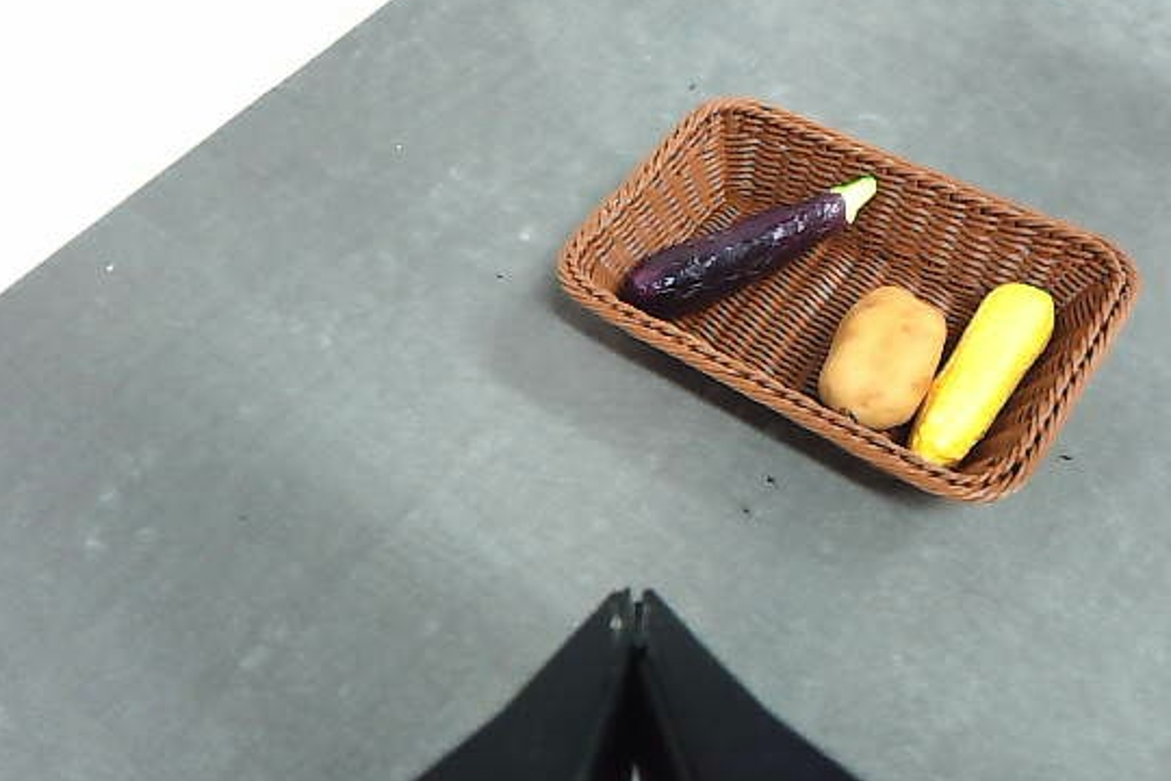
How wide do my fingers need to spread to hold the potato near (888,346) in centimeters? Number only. 6.1
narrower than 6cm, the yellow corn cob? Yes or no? Yes
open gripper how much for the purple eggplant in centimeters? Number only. 3.5
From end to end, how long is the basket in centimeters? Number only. 29.9
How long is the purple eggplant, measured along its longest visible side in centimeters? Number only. 15.7
